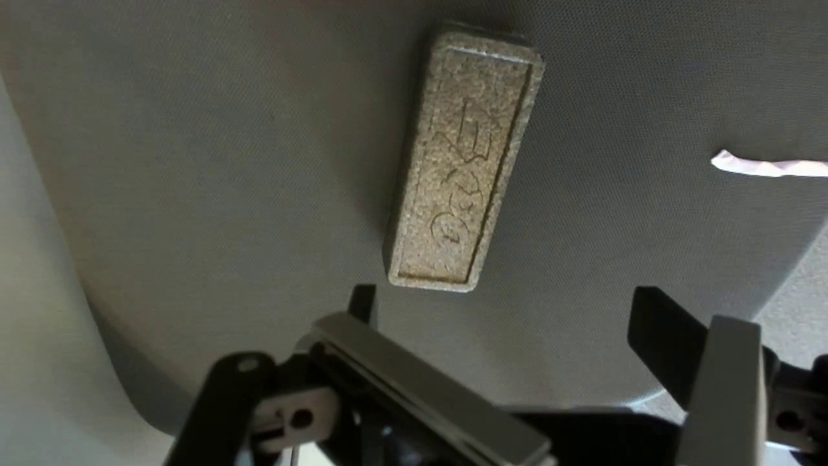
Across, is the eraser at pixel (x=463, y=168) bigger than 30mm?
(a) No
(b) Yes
b
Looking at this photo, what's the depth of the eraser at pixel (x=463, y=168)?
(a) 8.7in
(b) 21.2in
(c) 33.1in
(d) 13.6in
a
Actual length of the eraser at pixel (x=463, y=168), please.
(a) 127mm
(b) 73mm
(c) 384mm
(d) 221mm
a
